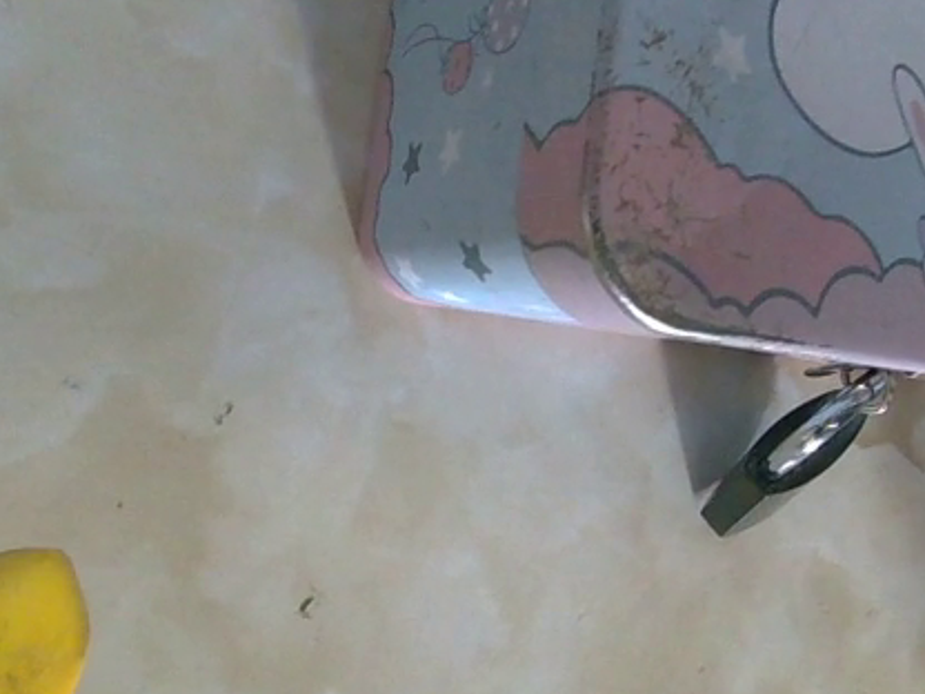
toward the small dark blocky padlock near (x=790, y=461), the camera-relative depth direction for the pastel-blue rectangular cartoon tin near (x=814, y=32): farther
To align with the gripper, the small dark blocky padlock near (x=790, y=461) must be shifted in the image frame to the left.
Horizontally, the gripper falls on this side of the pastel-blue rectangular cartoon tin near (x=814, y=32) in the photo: left
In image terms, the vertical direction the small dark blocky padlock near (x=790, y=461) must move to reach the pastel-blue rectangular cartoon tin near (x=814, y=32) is up.
